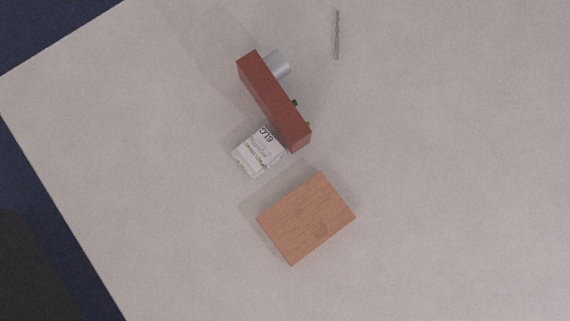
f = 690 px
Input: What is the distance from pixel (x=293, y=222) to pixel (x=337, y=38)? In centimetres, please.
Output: 26.9 cm
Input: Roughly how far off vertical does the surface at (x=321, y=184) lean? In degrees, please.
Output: 90°
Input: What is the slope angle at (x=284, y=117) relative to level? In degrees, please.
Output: 0°
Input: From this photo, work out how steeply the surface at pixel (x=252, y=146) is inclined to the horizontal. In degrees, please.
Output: 0°
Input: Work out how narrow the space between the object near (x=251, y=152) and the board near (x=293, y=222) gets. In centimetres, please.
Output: 4.6 cm
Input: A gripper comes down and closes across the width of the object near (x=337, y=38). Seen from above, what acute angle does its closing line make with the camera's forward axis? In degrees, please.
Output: 88°
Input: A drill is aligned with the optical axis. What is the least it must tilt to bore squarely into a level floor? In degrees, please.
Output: 9°
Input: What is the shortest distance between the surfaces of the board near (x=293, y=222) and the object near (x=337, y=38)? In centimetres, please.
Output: 16.3 cm
